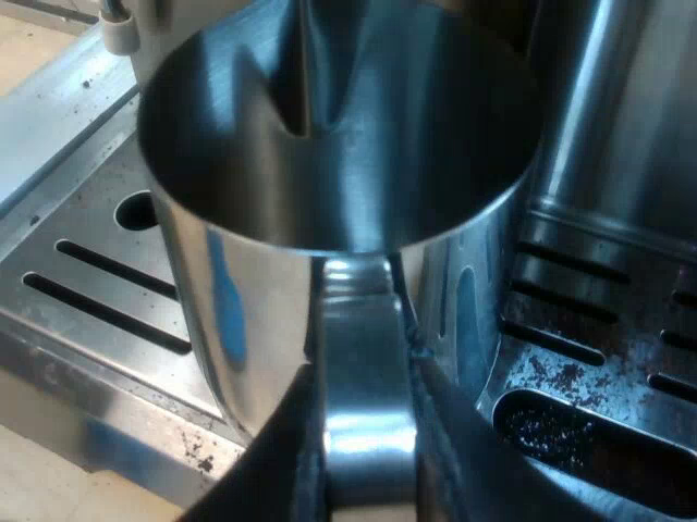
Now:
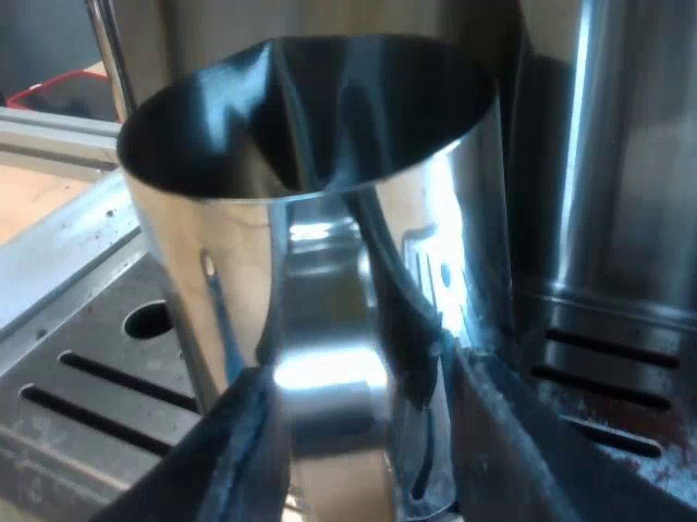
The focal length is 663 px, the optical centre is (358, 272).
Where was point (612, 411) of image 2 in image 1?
[570, 323]
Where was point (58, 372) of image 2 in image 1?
[57, 260]
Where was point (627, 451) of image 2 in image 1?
[575, 359]
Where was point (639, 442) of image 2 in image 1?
[587, 350]
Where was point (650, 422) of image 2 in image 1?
[602, 335]
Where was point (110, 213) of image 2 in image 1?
[86, 84]
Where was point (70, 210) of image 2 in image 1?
[44, 77]
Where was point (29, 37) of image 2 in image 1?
out of view
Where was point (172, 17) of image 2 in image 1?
out of view
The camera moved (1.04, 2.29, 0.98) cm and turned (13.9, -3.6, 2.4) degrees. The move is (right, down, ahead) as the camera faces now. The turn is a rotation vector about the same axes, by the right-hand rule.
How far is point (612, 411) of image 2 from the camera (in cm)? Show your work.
Same point in image 1: (570, 323)
Lens distortion: small
Without the rotation = (570, 323) rotated by (-13.9, 3.6, -2.4) degrees = (635, 484)
Parallax in y = 484 - 411 = 73 px
Pixels from centre = 484 - 272 = 212 px
Depth = (focal length * move down - pixels from centre * move ahead) / parallax = (663 * 2.29 - 212 * 0.98) / 73 = (1518.27 - 207.76) / 73 = 1310.51 / 73 = 18.0 cm
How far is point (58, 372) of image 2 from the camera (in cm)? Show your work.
Same point in image 1: (57, 260)
Lens distortion: small
Without the rotation = (57, 260) rotated by (-13.9, 3.6, -2.4) degrees = (102, 434)
Parallax in y = 434 - 372 = 62 px
Pixels from centre = 434 - 272 = 162 px
Depth = (focal length * move down - pixels from centre * move ahead) / parallax = (663 * 2.29 - 162 * 0.98) / 62 = (1518.27 - 158.76) / 62 = 1359.51 / 62 = 21.9 cm
